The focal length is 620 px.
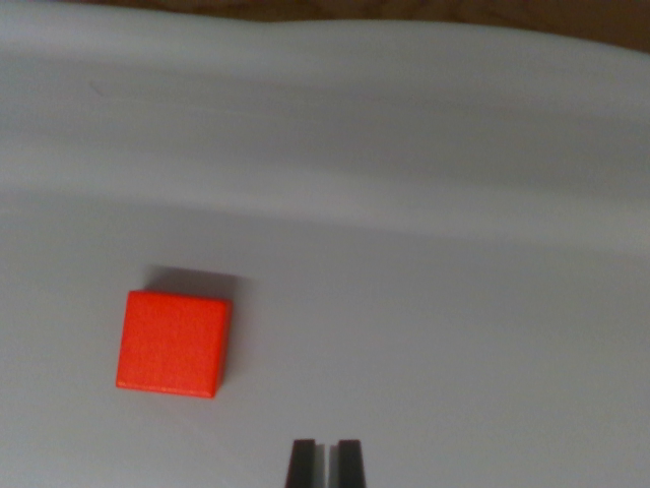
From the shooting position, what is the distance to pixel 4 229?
30.5 cm

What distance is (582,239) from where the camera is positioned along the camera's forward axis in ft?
0.997

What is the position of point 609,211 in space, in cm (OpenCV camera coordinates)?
(13.4, -1.9, 30.0)

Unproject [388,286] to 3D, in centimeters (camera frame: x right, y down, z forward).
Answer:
(2.9, 1.7, 30.6)

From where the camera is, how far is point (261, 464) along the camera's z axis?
0.301 meters

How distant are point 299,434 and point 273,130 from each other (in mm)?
149

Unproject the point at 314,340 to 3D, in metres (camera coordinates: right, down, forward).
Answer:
(-0.007, 0.044, 0.305)

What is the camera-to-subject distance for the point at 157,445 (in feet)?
0.990

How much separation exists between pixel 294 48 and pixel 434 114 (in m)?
0.077

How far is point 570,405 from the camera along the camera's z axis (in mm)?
302

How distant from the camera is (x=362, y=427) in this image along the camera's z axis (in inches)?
11.91

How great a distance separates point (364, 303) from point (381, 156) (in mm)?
74

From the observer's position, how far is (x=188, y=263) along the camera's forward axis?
0.305 metres

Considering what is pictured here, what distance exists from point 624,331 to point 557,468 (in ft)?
0.240

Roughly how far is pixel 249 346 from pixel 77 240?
0.323 ft

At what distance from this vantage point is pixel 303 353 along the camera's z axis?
30.5cm

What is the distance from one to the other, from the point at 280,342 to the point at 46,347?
0.372ft

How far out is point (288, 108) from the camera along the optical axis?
1.011ft
